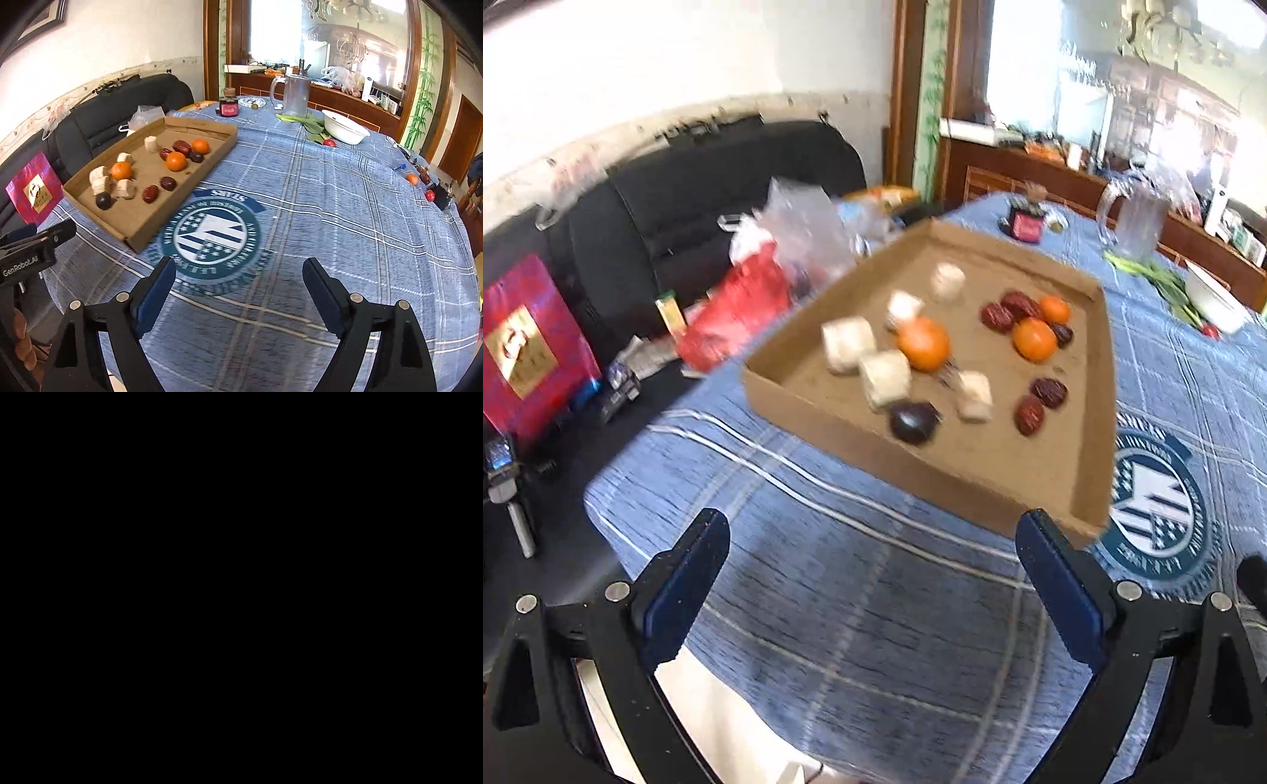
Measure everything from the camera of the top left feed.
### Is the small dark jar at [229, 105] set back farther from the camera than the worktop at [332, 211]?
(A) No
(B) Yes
B

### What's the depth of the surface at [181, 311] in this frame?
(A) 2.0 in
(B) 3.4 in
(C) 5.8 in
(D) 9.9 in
C

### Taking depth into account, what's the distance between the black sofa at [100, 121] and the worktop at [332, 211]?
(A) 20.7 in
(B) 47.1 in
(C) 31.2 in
B

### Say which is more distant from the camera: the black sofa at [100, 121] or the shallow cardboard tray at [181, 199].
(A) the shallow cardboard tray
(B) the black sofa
B

